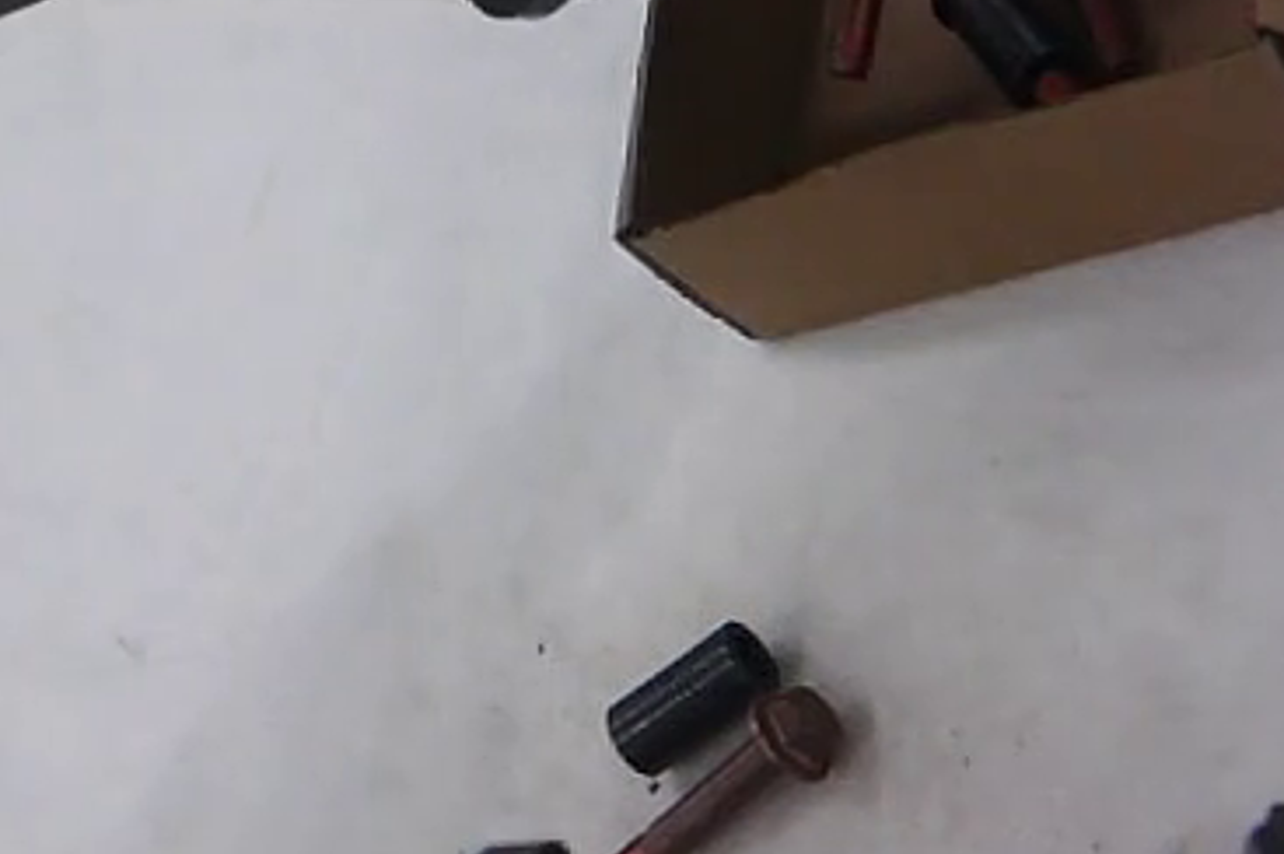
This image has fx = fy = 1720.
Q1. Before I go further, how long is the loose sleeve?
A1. 3.6 cm

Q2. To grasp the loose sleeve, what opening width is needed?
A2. 1.8 cm

